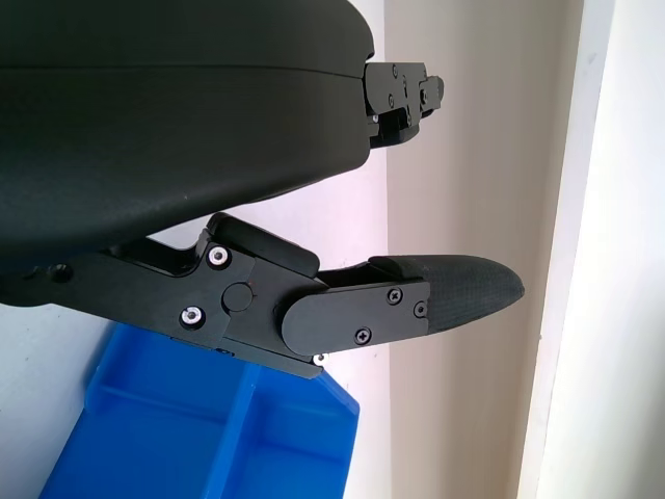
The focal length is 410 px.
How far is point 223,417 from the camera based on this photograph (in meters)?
0.141

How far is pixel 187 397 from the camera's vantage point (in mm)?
147

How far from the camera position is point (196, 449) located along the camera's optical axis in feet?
0.452

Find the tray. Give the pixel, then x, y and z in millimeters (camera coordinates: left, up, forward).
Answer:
(209,436), at (42, -65, 139)

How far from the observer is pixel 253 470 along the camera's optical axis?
24.9 cm

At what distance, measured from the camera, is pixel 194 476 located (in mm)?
133

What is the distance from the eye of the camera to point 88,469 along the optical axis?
0.142 metres

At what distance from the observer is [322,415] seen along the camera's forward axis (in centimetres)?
25.7
